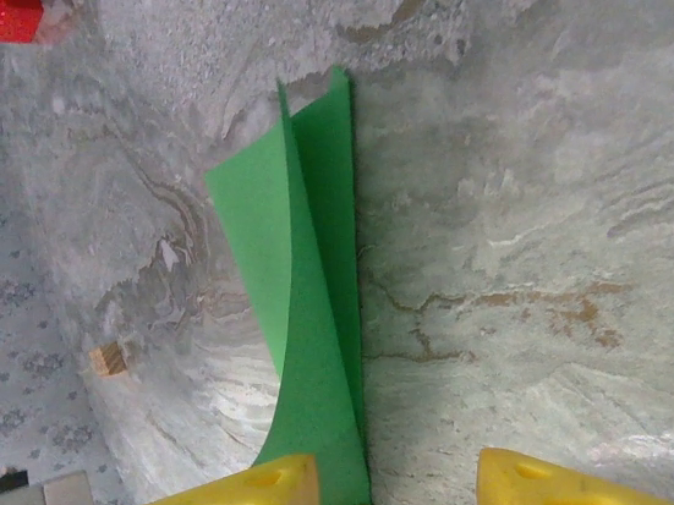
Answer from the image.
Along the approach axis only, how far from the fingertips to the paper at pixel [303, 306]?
54 millimeters
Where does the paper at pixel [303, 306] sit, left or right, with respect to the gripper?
left
